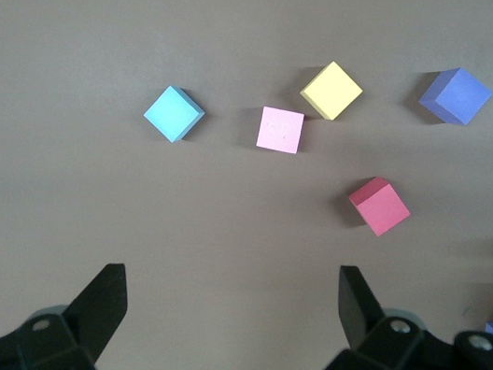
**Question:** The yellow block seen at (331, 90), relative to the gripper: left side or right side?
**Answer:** Right

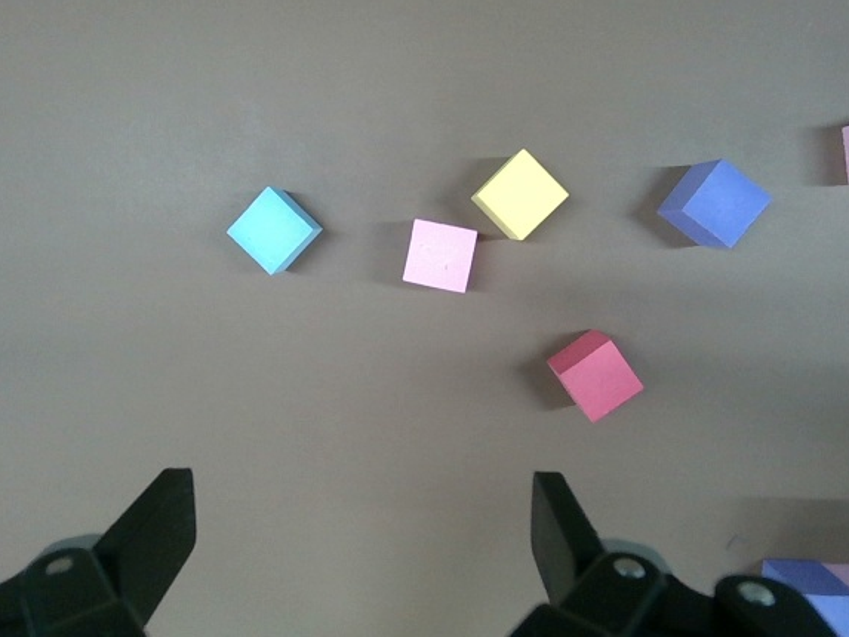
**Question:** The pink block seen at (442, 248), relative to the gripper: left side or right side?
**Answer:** Right

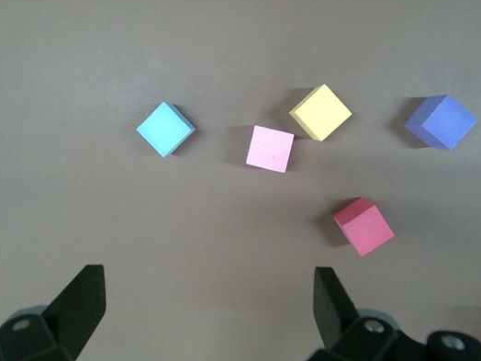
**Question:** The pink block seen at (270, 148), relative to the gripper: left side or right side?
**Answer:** Right

